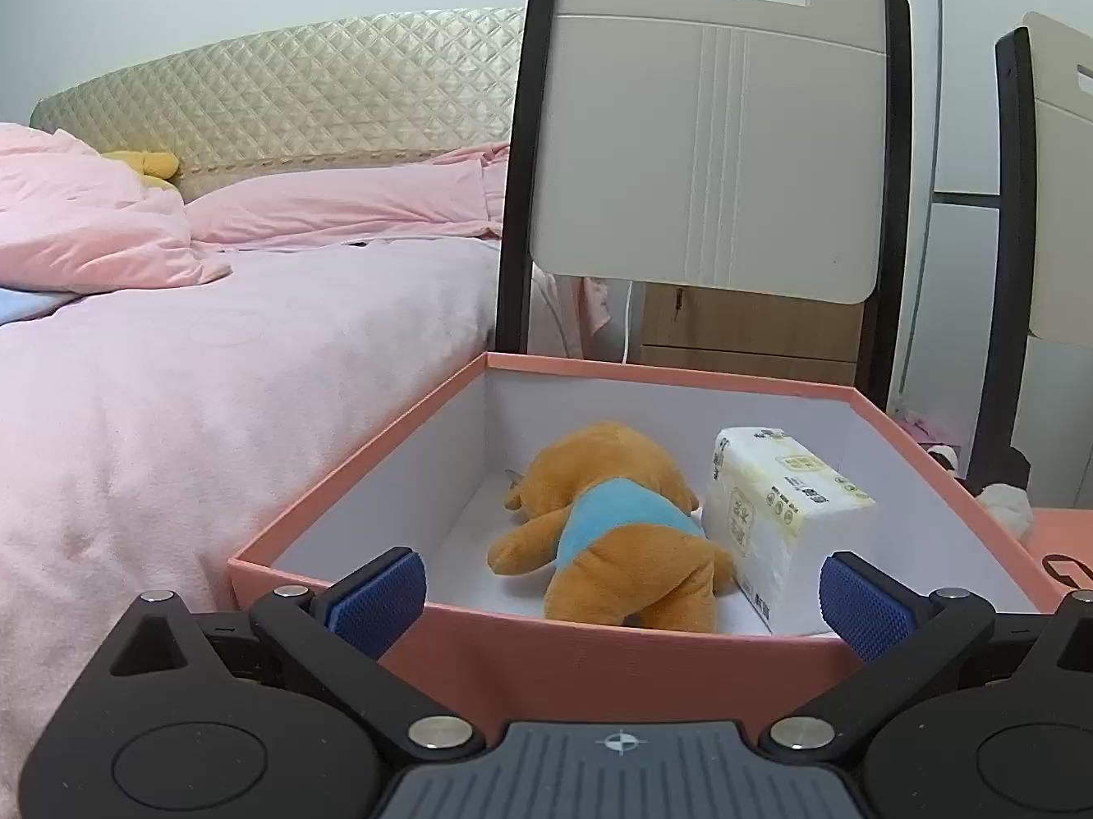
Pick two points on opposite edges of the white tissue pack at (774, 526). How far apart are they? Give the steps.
True size ≈ 8.9 cm
Edges: (736, 577), (824, 461)
Apparent size = √((824 - 736)² + (577 - 461)²) = 146 px
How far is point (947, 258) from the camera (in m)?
1.21
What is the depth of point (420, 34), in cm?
105.9
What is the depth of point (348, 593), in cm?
10.4
